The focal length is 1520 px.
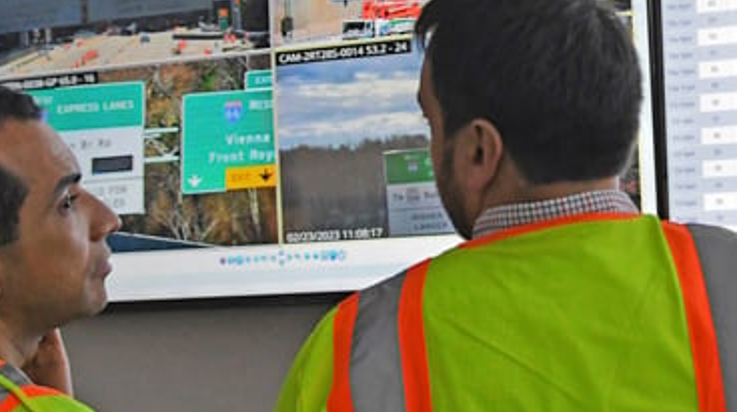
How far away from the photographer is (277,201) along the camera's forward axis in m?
2.55

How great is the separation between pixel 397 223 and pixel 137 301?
50 cm

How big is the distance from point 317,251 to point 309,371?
129 cm

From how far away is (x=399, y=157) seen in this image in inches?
97.7

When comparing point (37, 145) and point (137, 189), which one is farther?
point (137, 189)

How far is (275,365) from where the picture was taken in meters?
2.61

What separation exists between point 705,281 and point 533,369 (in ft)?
0.50

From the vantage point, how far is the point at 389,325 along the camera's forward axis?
1222 mm

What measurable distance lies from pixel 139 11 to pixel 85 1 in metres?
0.11

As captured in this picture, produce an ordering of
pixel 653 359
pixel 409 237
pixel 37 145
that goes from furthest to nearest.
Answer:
1. pixel 409 237
2. pixel 37 145
3. pixel 653 359

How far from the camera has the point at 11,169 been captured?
1.63 metres

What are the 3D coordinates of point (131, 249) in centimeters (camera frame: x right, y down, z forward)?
(-41, 7, 265)

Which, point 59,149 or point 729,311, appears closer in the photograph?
point 729,311

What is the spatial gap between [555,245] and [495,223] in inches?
2.3

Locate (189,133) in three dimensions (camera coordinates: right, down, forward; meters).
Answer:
(-0.31, -0.13, 2.62)

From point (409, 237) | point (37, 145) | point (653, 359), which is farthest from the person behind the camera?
point (409, 237)

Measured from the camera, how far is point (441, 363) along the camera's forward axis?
1.20m

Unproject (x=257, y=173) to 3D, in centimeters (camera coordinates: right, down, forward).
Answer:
(-19, -6, 257)

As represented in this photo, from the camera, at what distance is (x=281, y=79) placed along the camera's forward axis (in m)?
2.56

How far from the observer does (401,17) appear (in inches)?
97.9

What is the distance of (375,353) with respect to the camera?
121 cm

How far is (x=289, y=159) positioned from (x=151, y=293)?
0.35m

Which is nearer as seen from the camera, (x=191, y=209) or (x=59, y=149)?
(x=59, y=149)
